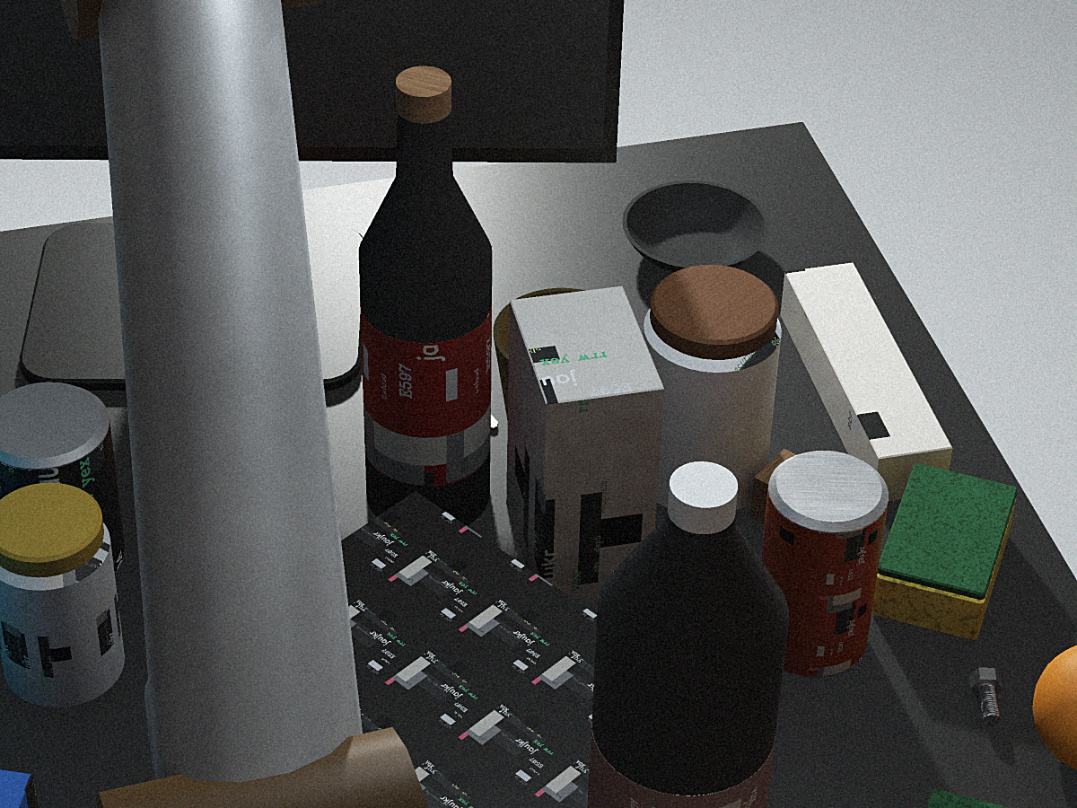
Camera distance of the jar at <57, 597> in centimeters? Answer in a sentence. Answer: Seen from the camera, the jar at <57, 597> lies at a depth of 137 cm.
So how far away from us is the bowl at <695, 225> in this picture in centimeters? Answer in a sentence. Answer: The bowl at <695, 225> lies at roughly 178 cm from the camera.
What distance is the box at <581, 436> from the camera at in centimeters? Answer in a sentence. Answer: Judging by eye, the box at <581, 436> is 141 cm from the camera.
